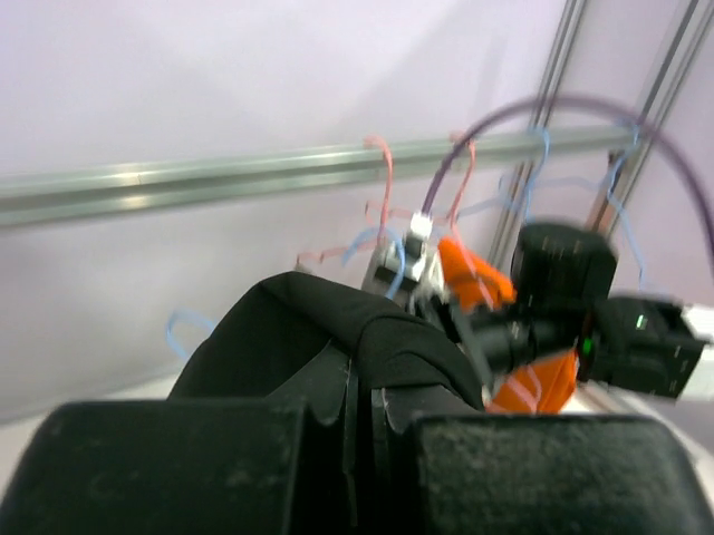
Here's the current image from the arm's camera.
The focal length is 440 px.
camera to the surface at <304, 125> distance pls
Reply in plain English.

Estimated at 69.1 centimeters.

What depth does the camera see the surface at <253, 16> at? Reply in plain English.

The surface at <253, 16> sits about 57.2 centimeters away.

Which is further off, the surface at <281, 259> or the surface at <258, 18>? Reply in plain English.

The surface at <281, 259> is farther.

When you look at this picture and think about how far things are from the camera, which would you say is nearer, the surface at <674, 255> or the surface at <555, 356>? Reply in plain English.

Looks like the surface at <555, 356>.

